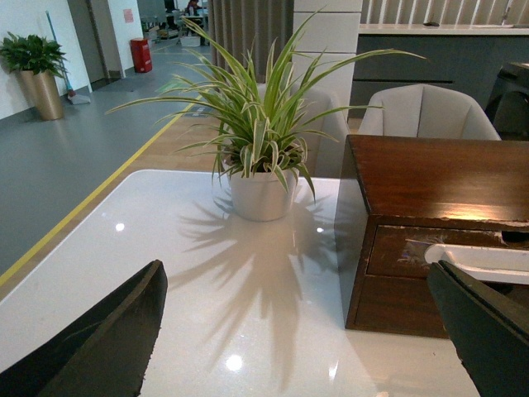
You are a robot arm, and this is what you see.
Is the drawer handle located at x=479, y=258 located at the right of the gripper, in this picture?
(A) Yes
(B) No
A
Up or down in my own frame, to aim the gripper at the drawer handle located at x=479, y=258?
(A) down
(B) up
A
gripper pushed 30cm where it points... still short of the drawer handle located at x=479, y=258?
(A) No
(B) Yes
A
